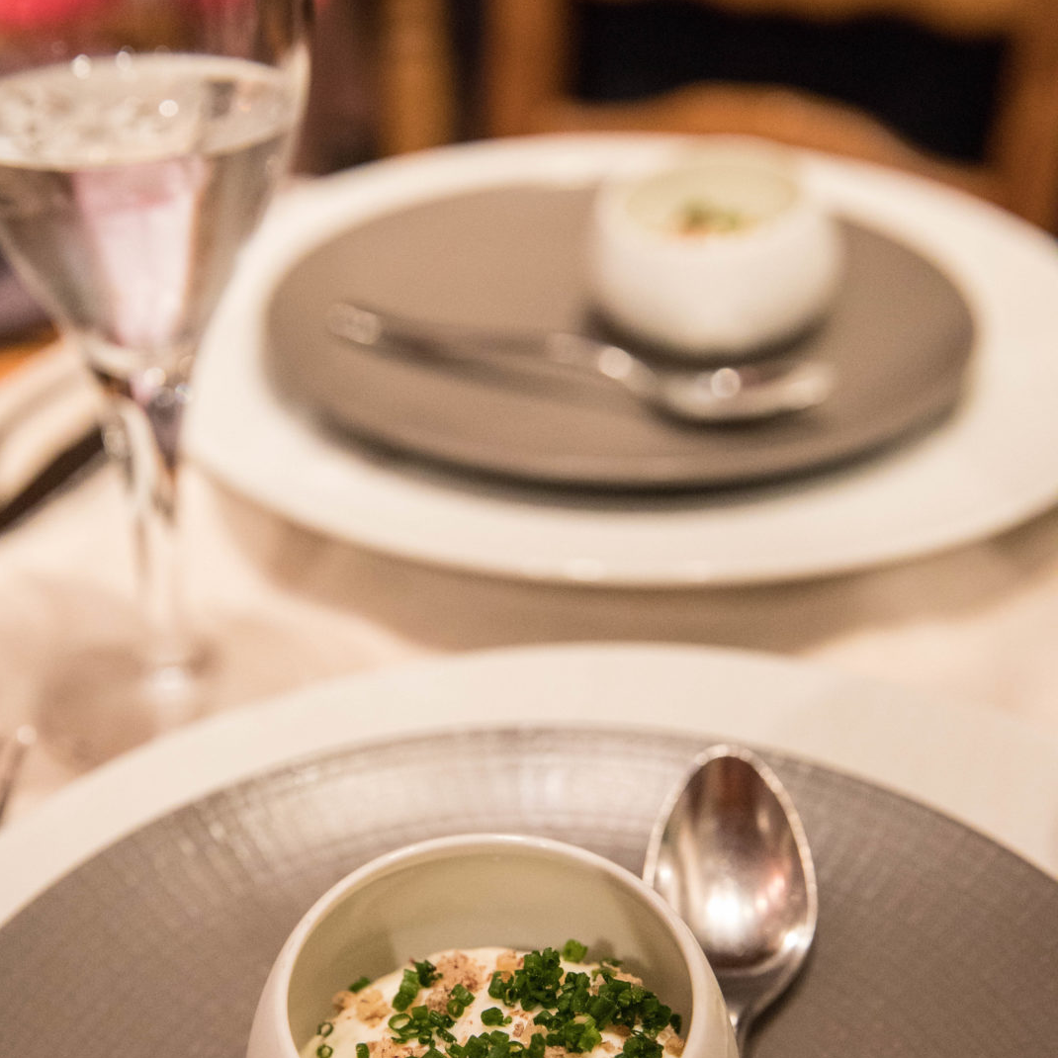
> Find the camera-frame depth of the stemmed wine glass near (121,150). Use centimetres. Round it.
Looks like 52 centimetres.
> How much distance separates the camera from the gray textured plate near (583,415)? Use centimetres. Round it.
It's roughly 61 centimetres from the lens.
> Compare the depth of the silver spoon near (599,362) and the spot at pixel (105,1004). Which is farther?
Looks like the silver spoon near (599,362).
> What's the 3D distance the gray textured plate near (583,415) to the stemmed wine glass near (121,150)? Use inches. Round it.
That's roughly 6 inches.
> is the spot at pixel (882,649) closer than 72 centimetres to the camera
yep
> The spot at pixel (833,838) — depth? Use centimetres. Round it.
Roughly 46 centimetres.
